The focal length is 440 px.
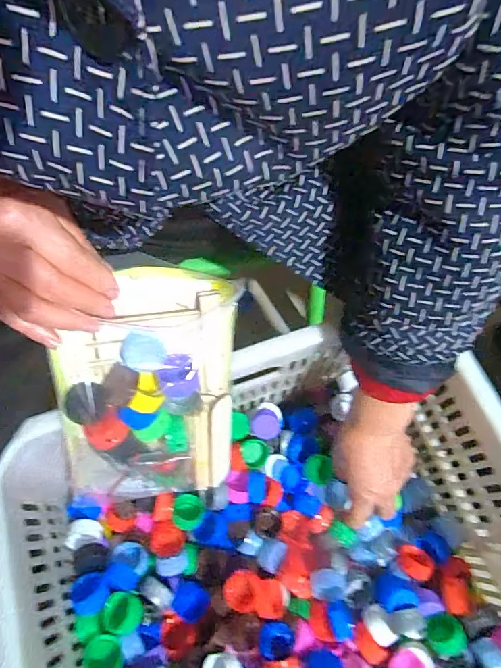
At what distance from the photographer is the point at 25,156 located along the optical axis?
0.582 ft

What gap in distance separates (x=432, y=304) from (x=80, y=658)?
15.92 inches

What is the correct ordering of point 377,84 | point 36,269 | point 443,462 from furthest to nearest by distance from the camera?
point 443,462
point 36,269
point 377,84

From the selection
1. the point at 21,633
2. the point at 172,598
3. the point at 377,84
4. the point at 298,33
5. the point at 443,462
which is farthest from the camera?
the point at 443,462

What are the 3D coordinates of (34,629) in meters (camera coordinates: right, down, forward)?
(-0.163, 0.224, 0.319)

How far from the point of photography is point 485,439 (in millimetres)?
377

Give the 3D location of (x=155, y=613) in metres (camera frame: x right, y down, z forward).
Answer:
(-0.089, 0.261, 0.398)

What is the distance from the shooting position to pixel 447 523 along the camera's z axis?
47.8cm

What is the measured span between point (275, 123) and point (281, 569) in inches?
16.16

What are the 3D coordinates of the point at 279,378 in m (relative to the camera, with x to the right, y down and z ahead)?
(0.031, 0.047, 0.463)

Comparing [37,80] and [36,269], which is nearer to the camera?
[37,80]

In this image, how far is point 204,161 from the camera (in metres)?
0.20

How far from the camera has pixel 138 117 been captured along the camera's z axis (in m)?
0.16

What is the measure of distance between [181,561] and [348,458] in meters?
0.20

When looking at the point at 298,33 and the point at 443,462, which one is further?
the point at 443,462

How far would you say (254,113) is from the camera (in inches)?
7.03

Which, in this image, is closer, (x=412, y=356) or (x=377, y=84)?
(x=377, y=84)

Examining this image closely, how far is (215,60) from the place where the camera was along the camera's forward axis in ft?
0.51

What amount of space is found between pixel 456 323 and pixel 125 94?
256 mm

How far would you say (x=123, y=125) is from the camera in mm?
169

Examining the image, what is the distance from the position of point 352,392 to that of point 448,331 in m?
0.23

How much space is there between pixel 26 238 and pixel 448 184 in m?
0.24

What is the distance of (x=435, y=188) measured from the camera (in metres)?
0.26
